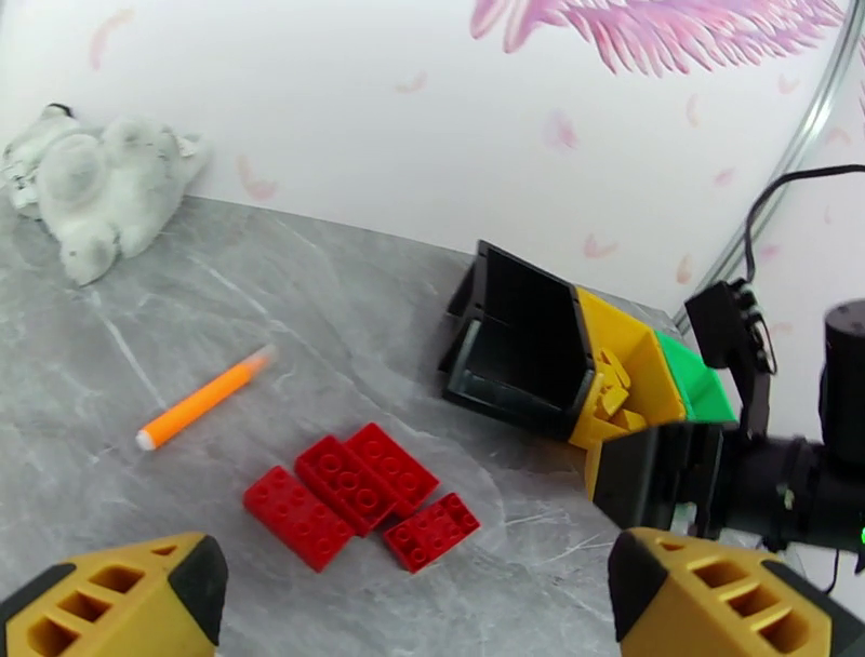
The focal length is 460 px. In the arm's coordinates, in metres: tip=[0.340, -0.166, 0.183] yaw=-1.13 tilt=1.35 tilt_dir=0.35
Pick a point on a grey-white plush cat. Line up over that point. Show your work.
Grey-white plush cat: pixel (91, 185)
Spot straight below the gripper: (298, 652)
Offset right in the picture: about -0.243 m
Offset up in the picture: about 0.243 m
Picture right, in the arm's axes = (cos(yaw), sin(yaw)) = (cos(-1.13), sin(-1.13)) = (0.427, -0.904)
Picture up, in the arm's axes = (-sin(yaw), cos(yaw)) = (0.904, 0.427)
Move = offset right * picture right + offset up * picture up = -0.243 * (0.427, -0.904) + 0.243 * (0.904, 0.427) = (0.116, 0.323) m
Goal = tip + move = (0.340, -0.166) + (0.116, 0.323) = (0.456, 0.157) m
Length of the move = sqrt(0.116^2 + 0.323^2) = 0.343 m
Already lined up (within 0.02 m)? 0.343 >= 0.02, so no
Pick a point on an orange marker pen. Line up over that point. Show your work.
Orange marker pen: pixel (201, 401)
Spot straight below the gripper: (298, 652)
Offset right in the picture: about -0.091 m
Offset up in the picture: about 0.147 m
Picture right, in the arm's axes = (cos(yaw), sin(yaw)) = (cos(-1.13), sin(-1.13)) = (0.427, -0.904)
Picture up, in the arm's axes = (-sin(yaw), cos(yaw)) = (0.904, 0.427)
Move = offset right * picture right + offset up * picture up = -0.091 * (0.427, -0.904) + 0.147 * (0.904, 0.427) = (0.094, 0.145) m
Goal = tip + move = (0.340, -0.166) + (0.094, 0.145) = (0.434, -0.021) m
Length of the move = sqrt(0.094^2 + 0.145^2) = 0.173 m
Already lined up (within 0.02 m)? 0.173 >= 0.02, so no
